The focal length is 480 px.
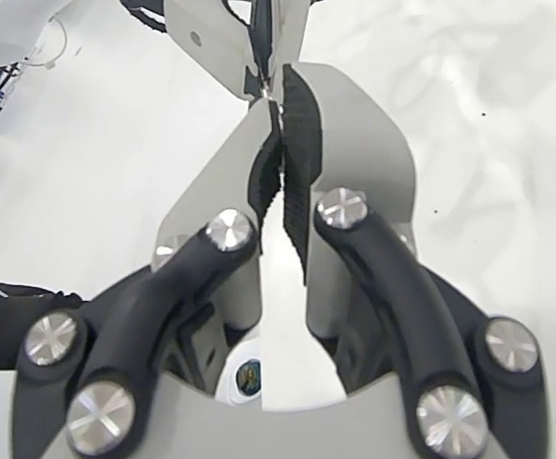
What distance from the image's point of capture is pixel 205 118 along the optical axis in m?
2.135

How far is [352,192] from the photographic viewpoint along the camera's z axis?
92 millimetres

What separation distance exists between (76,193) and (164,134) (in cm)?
95.8

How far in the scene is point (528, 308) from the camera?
0.676ft

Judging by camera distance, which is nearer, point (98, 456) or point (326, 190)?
point (98, 456)

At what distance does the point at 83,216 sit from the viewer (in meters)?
2.733

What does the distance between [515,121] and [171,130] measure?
2.263 meters

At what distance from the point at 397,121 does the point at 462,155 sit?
5.6cm

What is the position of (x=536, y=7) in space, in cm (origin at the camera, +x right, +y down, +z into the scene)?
(14.9, -12.2, 24.8)

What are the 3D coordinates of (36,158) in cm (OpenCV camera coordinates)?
(-215.1, -60.0, 412.2)

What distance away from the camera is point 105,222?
97.53 inches

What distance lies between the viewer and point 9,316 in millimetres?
1070

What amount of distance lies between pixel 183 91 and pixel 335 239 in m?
2.525

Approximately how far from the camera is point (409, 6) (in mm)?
328

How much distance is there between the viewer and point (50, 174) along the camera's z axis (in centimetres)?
362.8

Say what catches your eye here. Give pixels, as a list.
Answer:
- small flat metal key [268,90]
